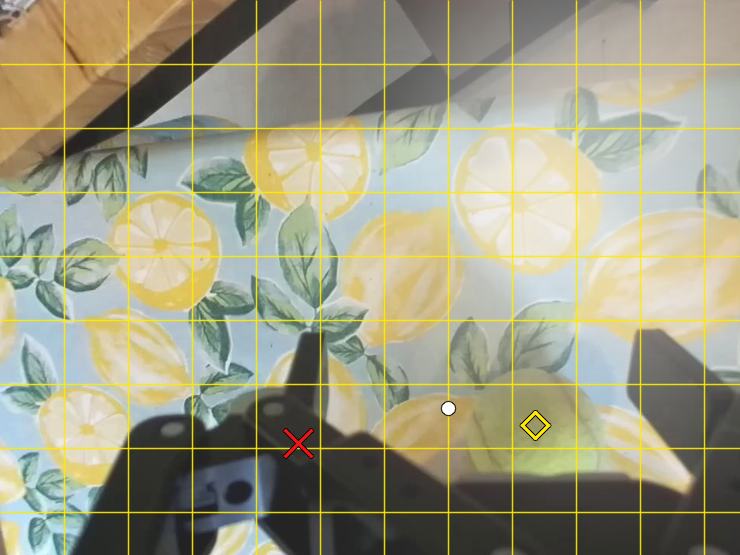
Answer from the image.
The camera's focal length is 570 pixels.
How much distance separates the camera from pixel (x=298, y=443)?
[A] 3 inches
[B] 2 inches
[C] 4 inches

C

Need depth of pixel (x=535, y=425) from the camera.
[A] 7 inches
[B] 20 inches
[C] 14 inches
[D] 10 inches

D

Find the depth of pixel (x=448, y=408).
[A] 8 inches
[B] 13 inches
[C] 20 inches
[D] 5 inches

B

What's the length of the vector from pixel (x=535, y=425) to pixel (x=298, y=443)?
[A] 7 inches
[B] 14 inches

A

